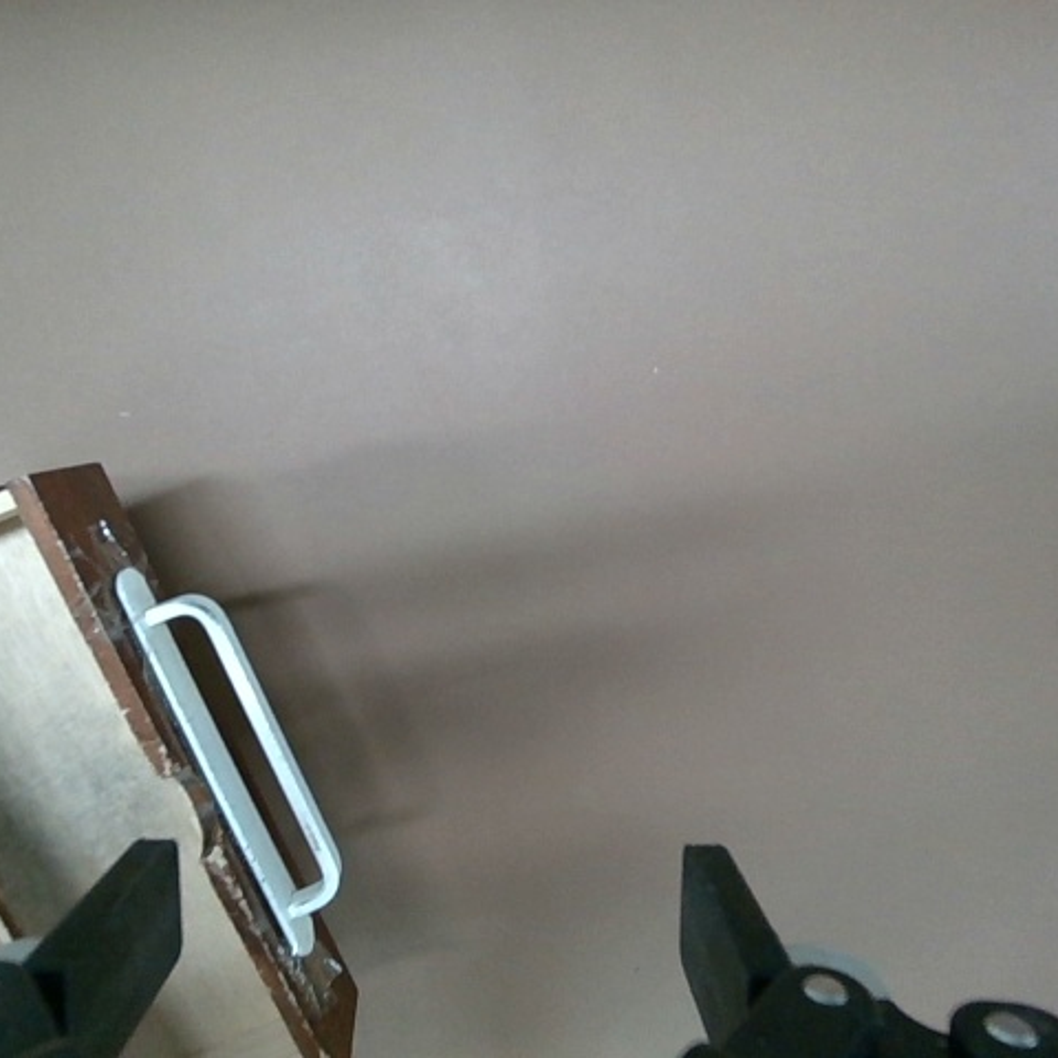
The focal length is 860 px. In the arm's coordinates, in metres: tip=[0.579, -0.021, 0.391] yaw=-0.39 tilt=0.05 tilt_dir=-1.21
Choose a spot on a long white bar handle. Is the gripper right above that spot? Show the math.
Long white bar handle: at (150, 616)
Spot straight below the gripper: (444, 499)
Gap right in the picture ≈ -0.136 m
Gap up in the picture ≈ -0.027 m
Picture right, in the arm's axes = (cos(yaw), sin(yaw)) = (cos(-0.39), sin(-0.39)) = (0.925, -0.380)
Picture up, in the arm's axes = (-sin(yaw), cos(yaw)) = (0.380, 0.925)
Move = gap right * picture right + gap up * picture up = -0.136 * (0.925, -0.380) + (-0.027) * (0.380, 0.925) = (-0.136, 0.027) m
New position = tip + move = (0.579, -0.021) + (-0.136, 0.027) = (0.443, 0.006) m
Distance to move = sqrt((-0.136)^2 + 0.027^2) = 0.139 m
Lined up (within 0.02 m)? 0.139 >= 0.02, so no
